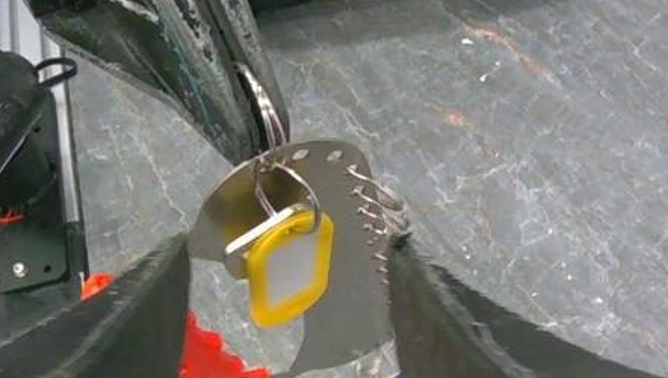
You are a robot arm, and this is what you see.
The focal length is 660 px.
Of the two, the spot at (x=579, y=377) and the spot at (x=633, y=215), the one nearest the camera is the spot at (x=579, y=377).
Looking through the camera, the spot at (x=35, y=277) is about 49.3 centimetres away.
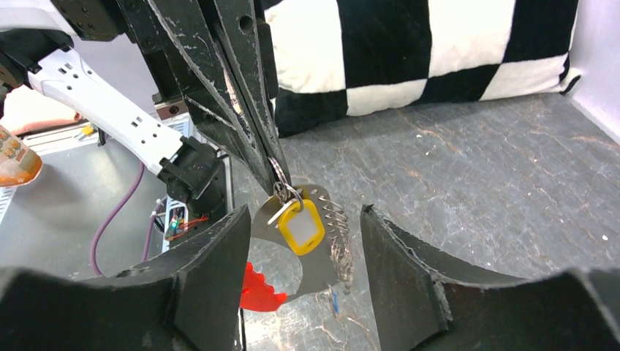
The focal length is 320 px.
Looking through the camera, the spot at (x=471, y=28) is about 52.5 centimetres away.
